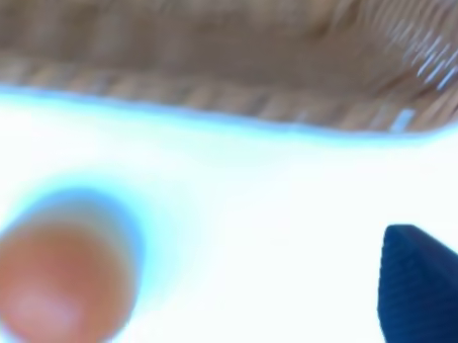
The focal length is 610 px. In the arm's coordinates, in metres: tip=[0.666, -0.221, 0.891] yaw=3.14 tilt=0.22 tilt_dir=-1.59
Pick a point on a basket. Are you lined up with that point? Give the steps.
Basket: at (140, 8)
Going straight down, the gripper lands at: (168, 111)
Offset right in the picture ≈ -0.012 m
Offset up in the picture ≈ 0.046 m
Picture right, in the arm's axes = (cos(yaw), sin(yaw)) = (cos(3.14), sin(3.14)) = (-1.000, 0.002)
Picture up, in the arm's axes = (-sin(yaw), cos(yaw)) = (-0.002, -1.000)
Move = offset right × picture right + offset up × picture up = -0.012 × (-1.000, 0.002) + 0.046 × (-0.002, -1.000) = (0.012, -0.046) m
Goal = tip + move = (0.666, -0.221) + (0.012, -0.046) = (0.678, -0.267) m
Length of the move = √(0.012² + (-0.046)²) = 0.048 m
Lined up (within 0.02 m)? 0.048 ≥ 0.02, so no
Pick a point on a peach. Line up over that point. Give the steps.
Peach: at (59, 276)
Going straight down, the gripper lands at: (168, 111)
Offset right in the picture ≈ -0.046 m
Offset up in the picture ≈ -0.062 m
Picture right, in the arm's axes = (cos(yaw), sin(yaw)) = (cos(3.14), sin(3.14)) = (-1.000, 0.002)
Picture up, in the arm's axes = (-sin(yaw), cos(yaw)) = (-0.002, -1.000)
Move = offset right × picture right + offset up × picture up = -0.046 × (-1.000, 0.002) + (-0.062) × (-0.002, -1.000) = (0.046, 0.062) m
Goal = tip + move = (0.666, -0.221) + (0.046, 0.062) = (0.712, -0.159) m
Length of the move = √(0.046² + 0.062²) = 0.077 m
Already lined up (within 0.02 m)? 0.077 ≥ 0.02, so no
